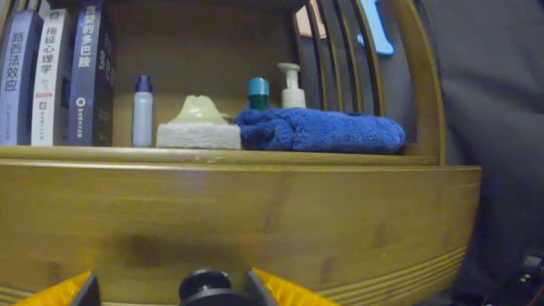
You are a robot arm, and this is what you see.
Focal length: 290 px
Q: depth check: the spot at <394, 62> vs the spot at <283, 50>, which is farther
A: the spot at <394, 62>
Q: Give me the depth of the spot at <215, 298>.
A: 11.4 centimeters
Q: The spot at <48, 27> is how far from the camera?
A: 29.2 centimeters
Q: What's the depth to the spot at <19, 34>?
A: 26.4 centimeters
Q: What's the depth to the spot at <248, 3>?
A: 55.9 centimeters
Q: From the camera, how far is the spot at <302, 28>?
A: 59.4 centimeters
